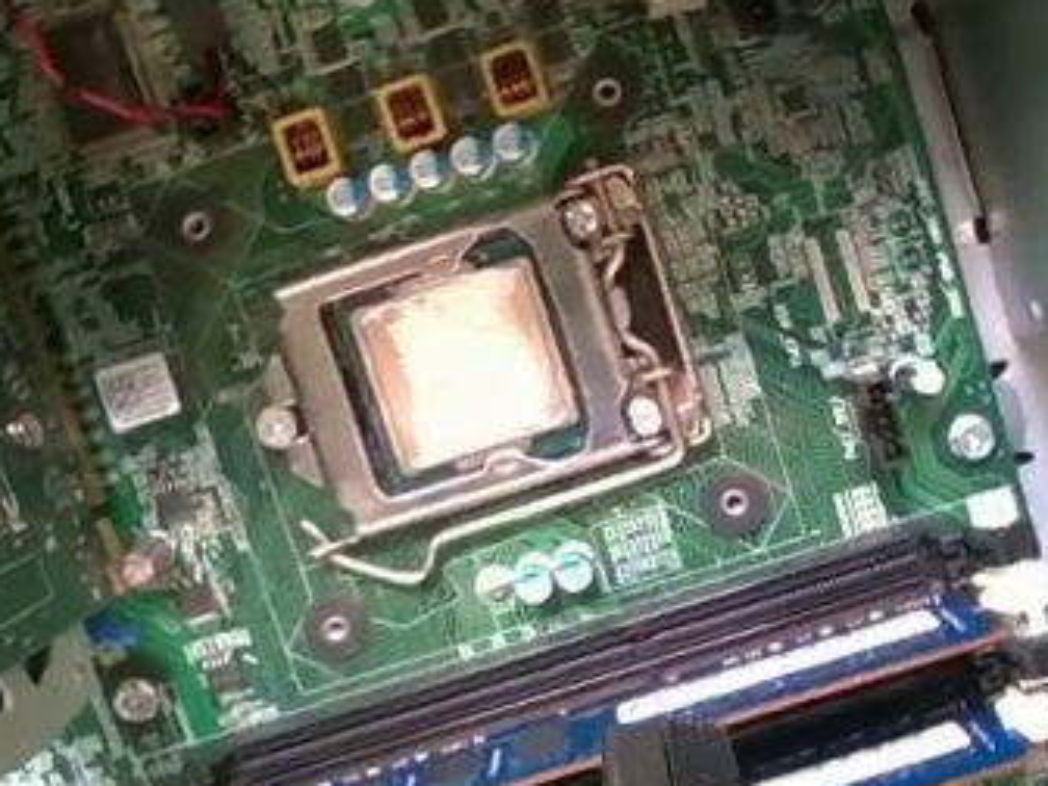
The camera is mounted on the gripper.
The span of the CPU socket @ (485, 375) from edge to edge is 5.1 cm.
